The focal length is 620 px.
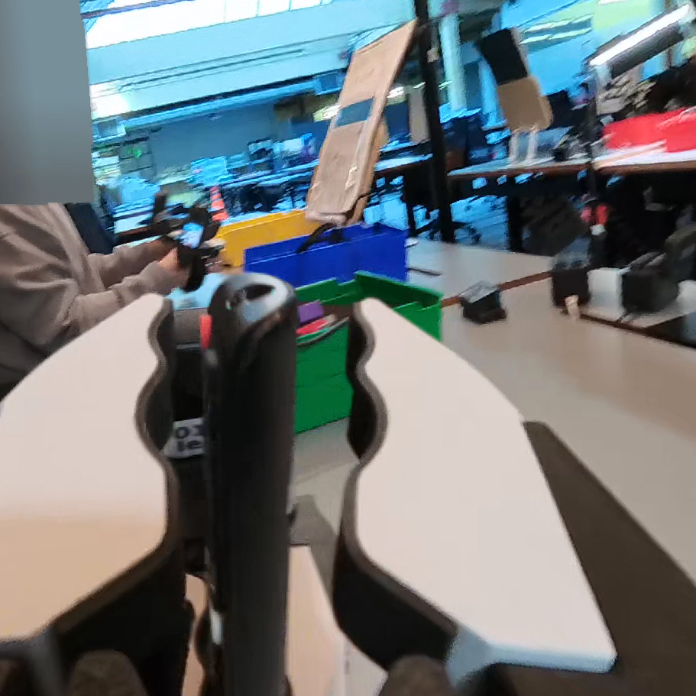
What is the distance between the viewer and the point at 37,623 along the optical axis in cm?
6.1

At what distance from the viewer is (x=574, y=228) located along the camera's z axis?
3.692 m

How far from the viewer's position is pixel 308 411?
61.9cm

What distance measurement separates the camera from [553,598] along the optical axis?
73mm

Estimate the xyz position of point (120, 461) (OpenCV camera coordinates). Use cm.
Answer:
(-3.2, 1.6, 8.1)

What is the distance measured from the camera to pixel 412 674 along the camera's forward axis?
62 mm

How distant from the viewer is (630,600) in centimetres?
7.4

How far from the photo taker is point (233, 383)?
0.129 m

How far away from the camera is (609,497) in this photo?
0.088 m

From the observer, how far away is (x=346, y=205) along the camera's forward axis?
1.394 meters
